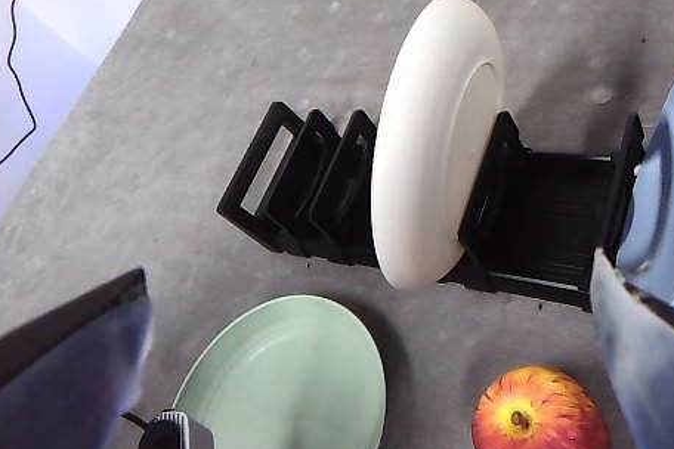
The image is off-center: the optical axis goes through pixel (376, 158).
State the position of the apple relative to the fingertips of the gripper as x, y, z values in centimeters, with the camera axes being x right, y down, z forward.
(8.8, 12.3, 22.8)
